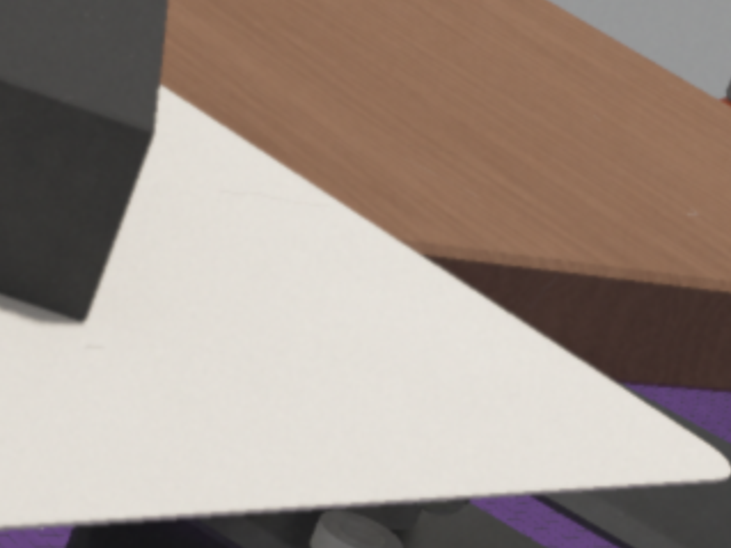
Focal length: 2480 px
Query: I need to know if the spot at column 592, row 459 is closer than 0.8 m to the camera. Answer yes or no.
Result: Yes
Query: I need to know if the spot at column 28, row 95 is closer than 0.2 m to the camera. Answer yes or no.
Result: No
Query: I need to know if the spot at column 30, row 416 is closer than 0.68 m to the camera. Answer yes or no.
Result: Yes
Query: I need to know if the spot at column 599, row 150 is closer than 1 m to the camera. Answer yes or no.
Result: Yes
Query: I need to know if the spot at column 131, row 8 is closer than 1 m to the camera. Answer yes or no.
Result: Yes
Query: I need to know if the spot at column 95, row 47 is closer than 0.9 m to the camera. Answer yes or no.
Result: Yes
